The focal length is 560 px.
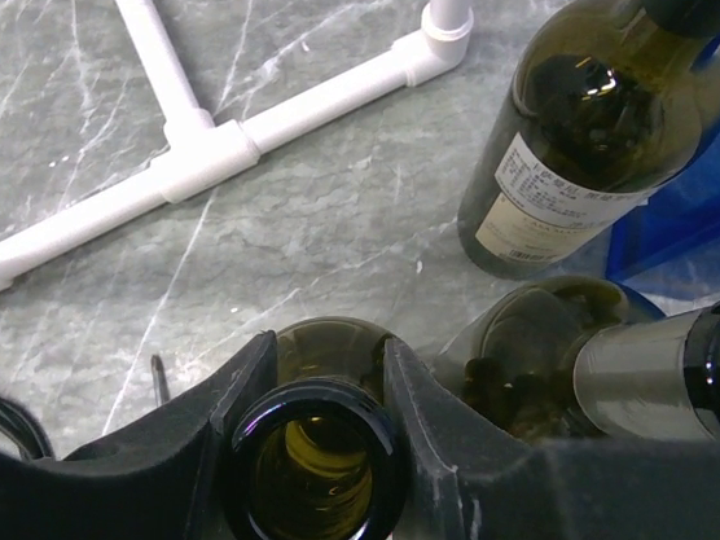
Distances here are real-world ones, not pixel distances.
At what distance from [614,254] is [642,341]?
0.272 m

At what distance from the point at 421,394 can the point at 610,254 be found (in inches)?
12.27

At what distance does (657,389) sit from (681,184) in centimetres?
22.3

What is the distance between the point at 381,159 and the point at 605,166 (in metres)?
0.218

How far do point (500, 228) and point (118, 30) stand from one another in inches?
13.30

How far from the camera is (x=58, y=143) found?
414 millimetres

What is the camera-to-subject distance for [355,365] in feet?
0.577

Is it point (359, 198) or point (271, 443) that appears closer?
point (271, 443)

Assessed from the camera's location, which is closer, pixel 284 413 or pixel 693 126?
pixel 284 413

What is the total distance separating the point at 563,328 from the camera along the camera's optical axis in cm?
16.5

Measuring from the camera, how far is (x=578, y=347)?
15.3 cm

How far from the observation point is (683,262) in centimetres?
29.7

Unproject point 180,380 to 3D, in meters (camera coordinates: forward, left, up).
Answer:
(0.374, 0.121, -0.074)

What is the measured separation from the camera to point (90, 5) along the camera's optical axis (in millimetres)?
437

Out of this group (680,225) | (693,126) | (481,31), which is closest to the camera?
(693,126)

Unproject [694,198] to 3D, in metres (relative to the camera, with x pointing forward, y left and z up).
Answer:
(0.274, -0.162, 0.034)

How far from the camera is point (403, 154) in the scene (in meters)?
0.399

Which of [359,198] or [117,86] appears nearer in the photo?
[359,198]

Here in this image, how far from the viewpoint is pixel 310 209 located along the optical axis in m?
0.394

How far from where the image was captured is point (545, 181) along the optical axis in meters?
0.217

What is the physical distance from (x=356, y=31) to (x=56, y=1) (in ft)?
0.791

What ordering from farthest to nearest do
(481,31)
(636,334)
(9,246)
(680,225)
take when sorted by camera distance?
(481,31) > (9,246) > (680,225) > (636,334)

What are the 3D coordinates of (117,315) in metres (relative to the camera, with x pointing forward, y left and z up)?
(0.385, 0.169, -0.031)
